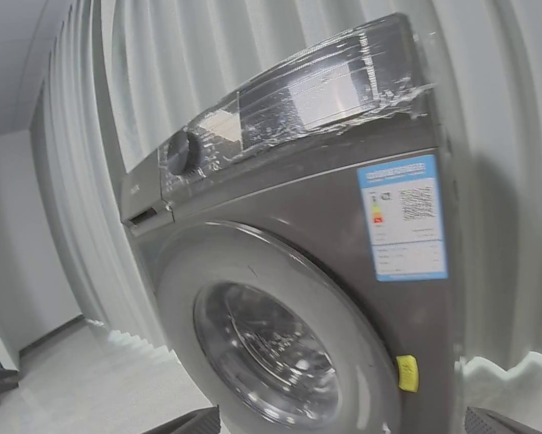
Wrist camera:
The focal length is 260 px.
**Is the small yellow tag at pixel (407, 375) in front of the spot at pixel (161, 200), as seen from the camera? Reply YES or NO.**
YES.

